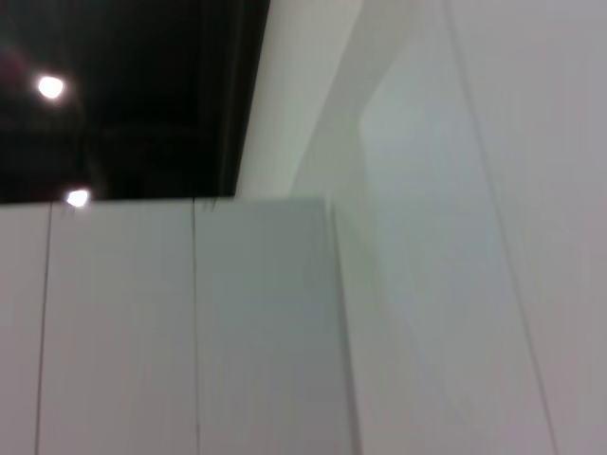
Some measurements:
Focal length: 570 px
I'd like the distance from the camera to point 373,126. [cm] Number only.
109.6
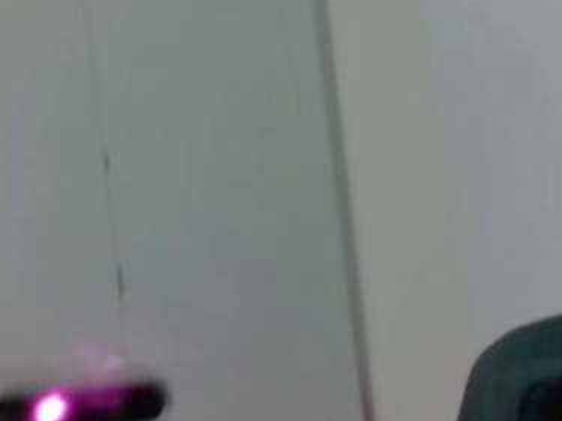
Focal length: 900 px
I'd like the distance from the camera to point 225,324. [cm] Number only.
150.3
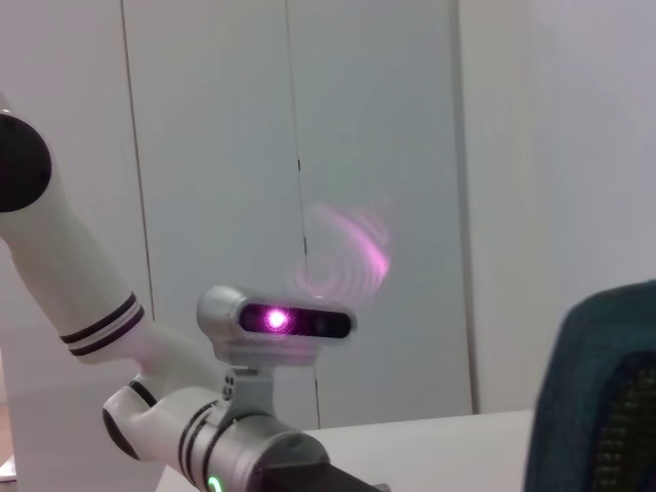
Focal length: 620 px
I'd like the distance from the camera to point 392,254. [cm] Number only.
149.1
